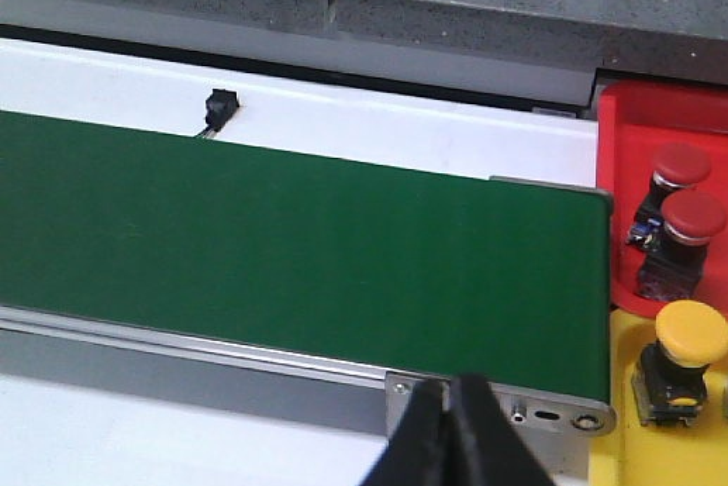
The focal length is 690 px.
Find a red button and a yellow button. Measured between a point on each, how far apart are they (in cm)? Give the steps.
Red button: at (680, 164), depth: about 44.4 cm
Yellow button: at (693, 330), depth: about 35.4 cm
Offset in the image plane: about 9.8 cm
Depth offset = 44.4 - 35.4 = 9.0 cm
Total distance = sqrt(offset in the image plane^2 + depth offset^2) = sqrt(9.8^2 + 9.0^2) = 13.3 cm
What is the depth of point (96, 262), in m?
0.38
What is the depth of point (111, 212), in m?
0.41
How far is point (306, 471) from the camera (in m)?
0.38
